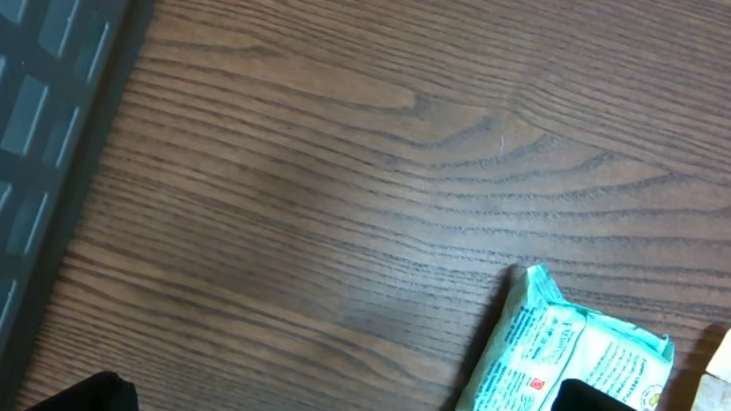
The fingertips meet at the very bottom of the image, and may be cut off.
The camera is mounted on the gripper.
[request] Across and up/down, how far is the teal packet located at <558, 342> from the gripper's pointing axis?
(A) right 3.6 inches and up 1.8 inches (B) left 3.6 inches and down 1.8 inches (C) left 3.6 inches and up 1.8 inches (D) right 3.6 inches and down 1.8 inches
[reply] D
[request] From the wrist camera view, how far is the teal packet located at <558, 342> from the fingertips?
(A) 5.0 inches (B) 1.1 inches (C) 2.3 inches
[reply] A
